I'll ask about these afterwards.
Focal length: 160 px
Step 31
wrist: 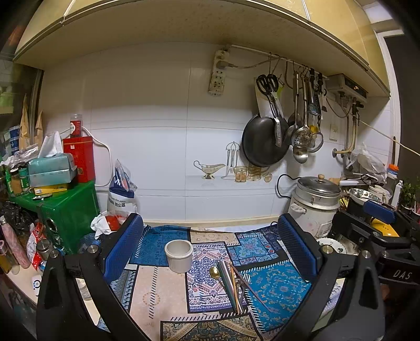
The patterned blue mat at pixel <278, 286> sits 397 millimetres from the camera.
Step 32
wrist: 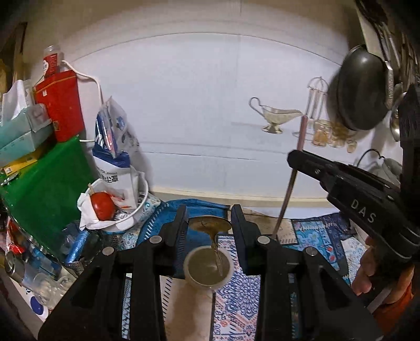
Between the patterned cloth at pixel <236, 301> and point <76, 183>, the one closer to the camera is the patterned cloth at pixel <236, 301>.
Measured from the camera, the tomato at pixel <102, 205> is 309 millimetres away.
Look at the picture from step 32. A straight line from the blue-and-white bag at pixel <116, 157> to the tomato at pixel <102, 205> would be 147 millimetres long.
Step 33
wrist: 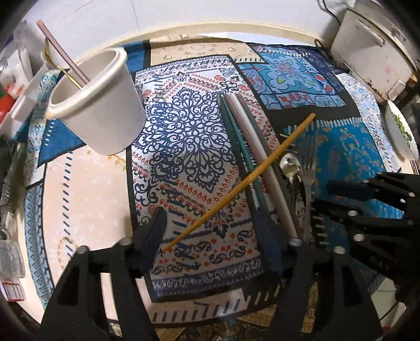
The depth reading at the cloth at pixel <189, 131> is 177 millimetres.
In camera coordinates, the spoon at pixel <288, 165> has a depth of 161 millimetres.
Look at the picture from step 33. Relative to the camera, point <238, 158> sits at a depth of 163 millimetres.
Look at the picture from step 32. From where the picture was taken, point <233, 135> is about 372 millimetres away.
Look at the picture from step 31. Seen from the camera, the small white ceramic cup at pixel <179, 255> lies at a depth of 438 millimetres.
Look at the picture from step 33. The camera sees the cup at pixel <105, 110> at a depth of 111 millimetres.
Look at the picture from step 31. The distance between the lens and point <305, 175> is 779 millimetres.
